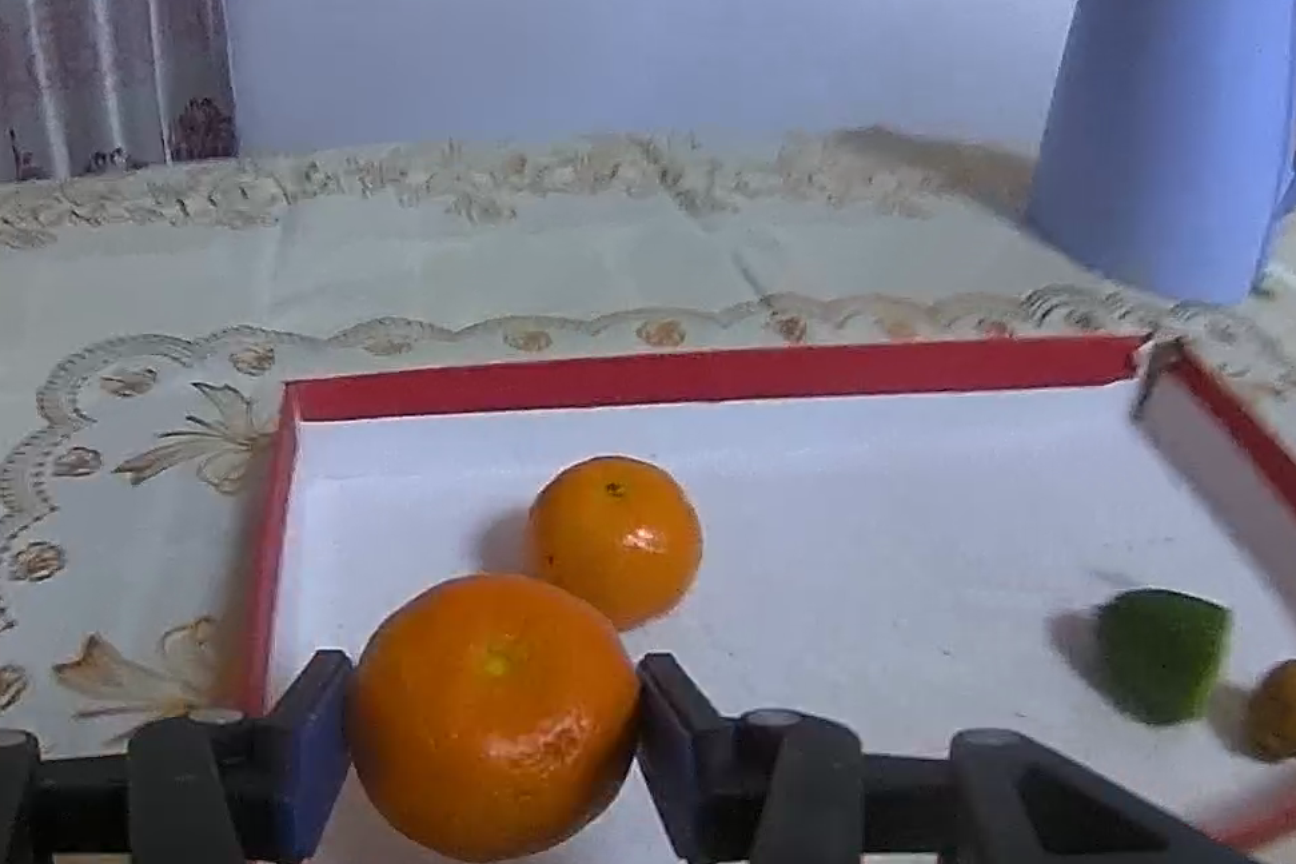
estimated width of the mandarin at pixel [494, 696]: 3.8 cm.
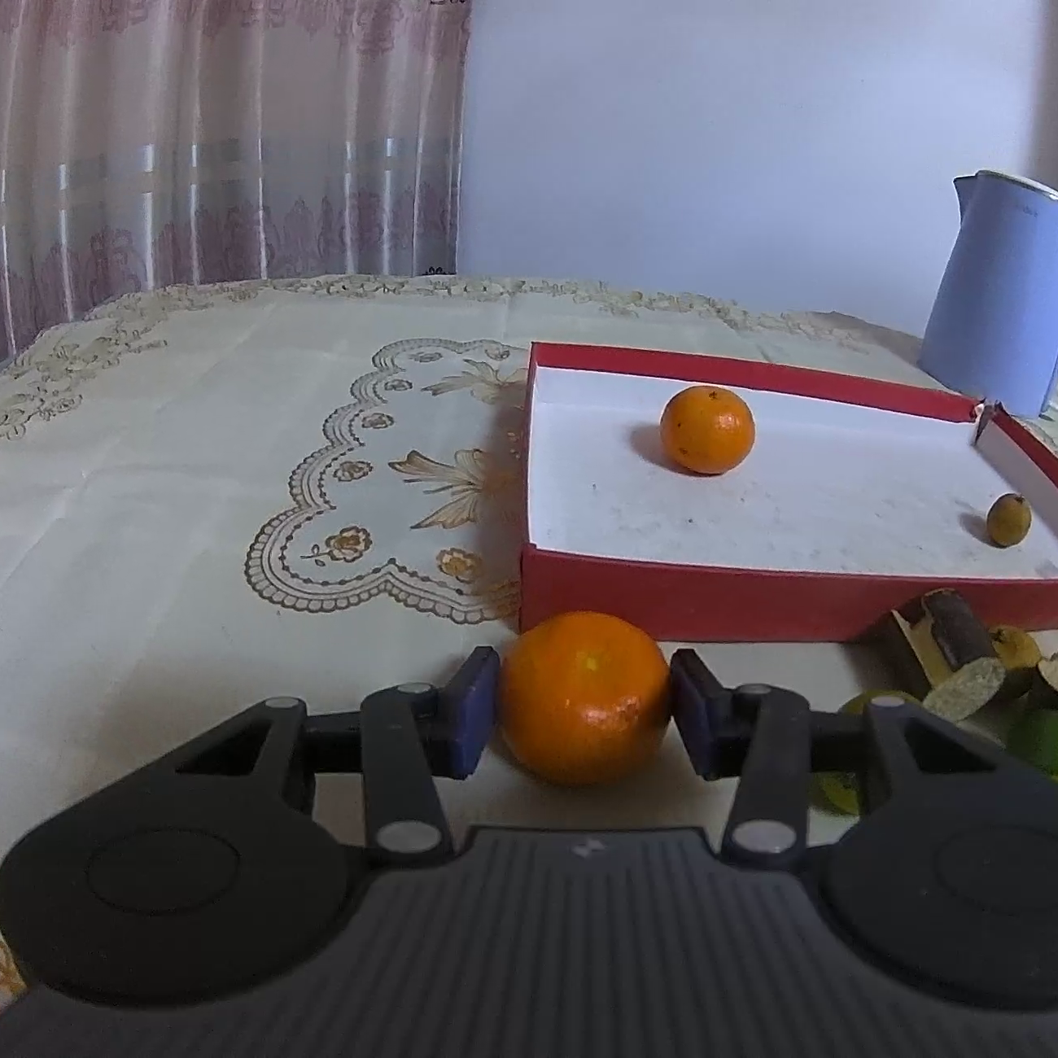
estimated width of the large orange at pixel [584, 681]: 3.8 cm.
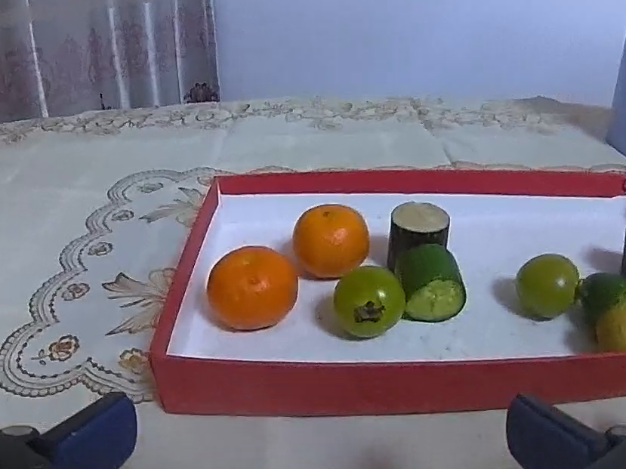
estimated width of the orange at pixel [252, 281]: 4.5 cm.
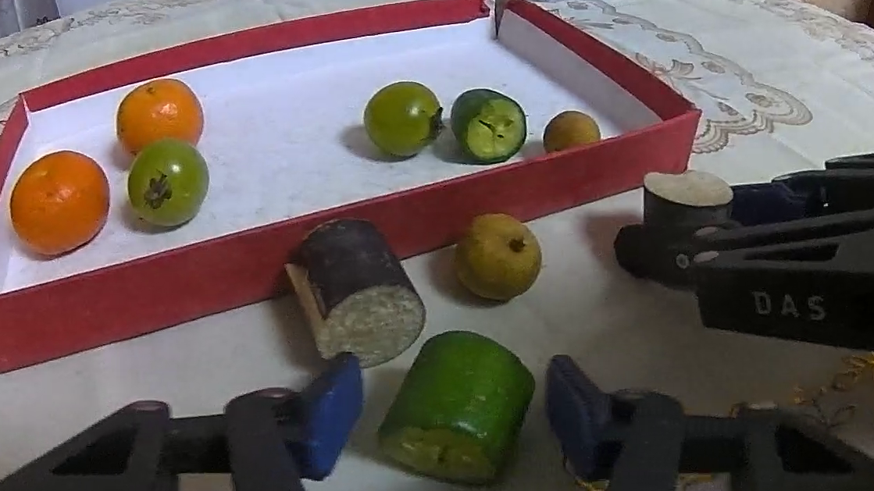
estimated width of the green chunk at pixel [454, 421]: 3.1 cm.
